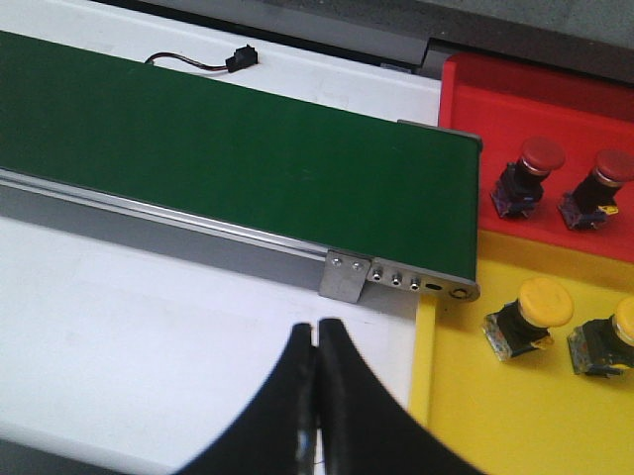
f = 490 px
On the wrist cam picture, the yellow tray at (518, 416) is away from where the fingers aim, vertically, by 188 millimeters down.
The straight-line distance between the gripper tips and the red button at (615, 163) is 403 millimeters.
The distance separating the yellow button at (547, 306) from the fingertips is 270 millimeters.
The camera sees the yellow tray at a depth of 364 millimeters.
For the fingers to line up with the yellow tray, the hand should shift 147 millimeters to the right.
